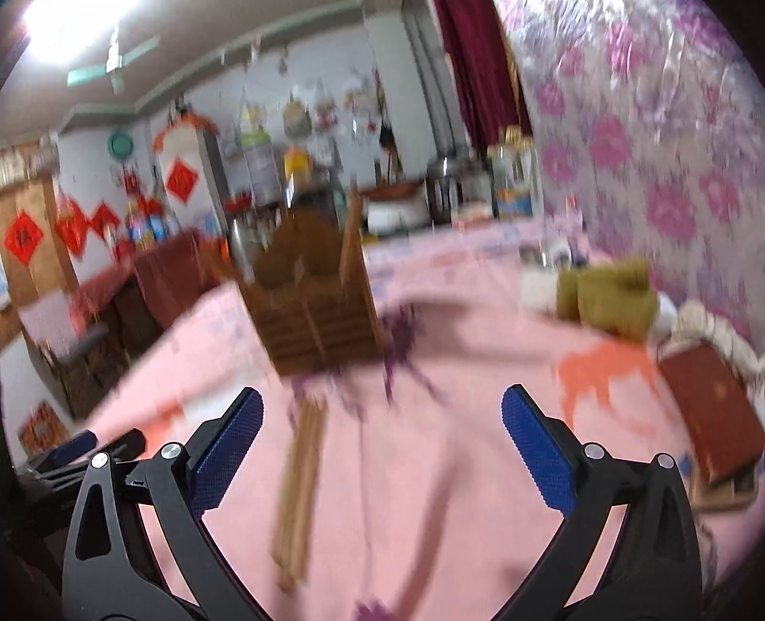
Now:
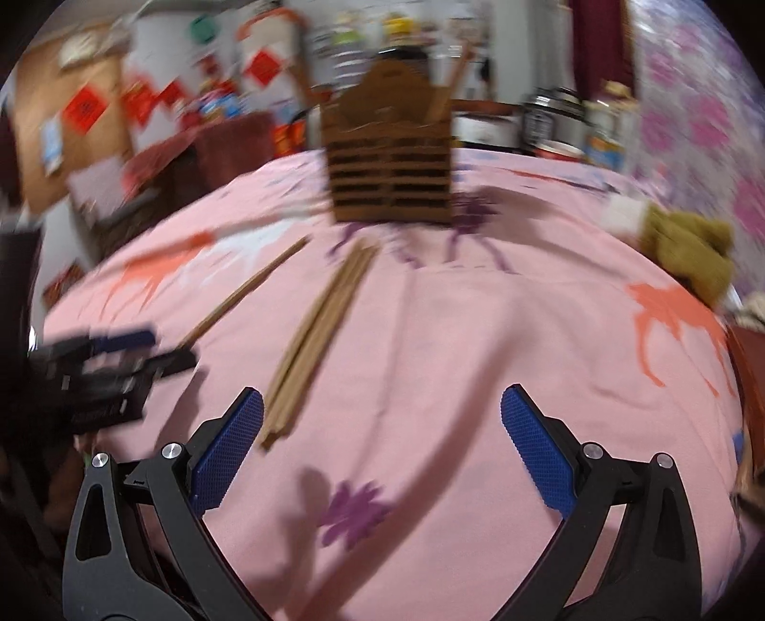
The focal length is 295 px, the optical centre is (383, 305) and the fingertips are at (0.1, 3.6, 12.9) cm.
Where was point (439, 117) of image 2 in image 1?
[351, 264]
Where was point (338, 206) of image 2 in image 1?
[280, 363]
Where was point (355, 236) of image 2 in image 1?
[303, 391]
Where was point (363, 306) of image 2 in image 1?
[329, 466]
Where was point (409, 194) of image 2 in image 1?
[338, 339]
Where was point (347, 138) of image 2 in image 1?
[271, 308]
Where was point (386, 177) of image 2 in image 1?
[314, 329]
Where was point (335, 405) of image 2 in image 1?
[330, 550]
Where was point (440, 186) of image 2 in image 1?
[365, 325]
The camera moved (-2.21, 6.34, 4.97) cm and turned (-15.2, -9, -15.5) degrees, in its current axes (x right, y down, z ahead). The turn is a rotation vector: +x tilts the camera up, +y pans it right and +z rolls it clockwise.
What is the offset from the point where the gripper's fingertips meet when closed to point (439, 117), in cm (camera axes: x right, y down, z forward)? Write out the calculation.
Match in image 1: (351, 264)
Lens distortion: too large to triangulate
Depth ≈ 24.0 cm
Right of the camera ≈ 5.4 cm
Down from the camera ≈ -18.3 cm
From the fingertips = (right, down, depth) − fingertips = (5.4, -18.3, 24.0) − (0.1, 3.6, 12.9) = (5.3, -21.9, 11.1) cm
Would the fingertips close on that exact spot? no
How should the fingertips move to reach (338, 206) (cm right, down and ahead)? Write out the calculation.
Match in image 1: (280, 363)
Lens distortion: too large to triangulate
Depth ≈ 32.0 cm
Right of the camera ≈ -5.1 cm
Down from the camera ≈ -11.3 cm
From the fingertips = (right, down, depth) − fingertips = (-5.1, -11.3, 32.0) − (0.1, 3.6, 12.9) = (-5.2, -14.9, 19.1) cm
Would the fingertips close on that exact spot? no
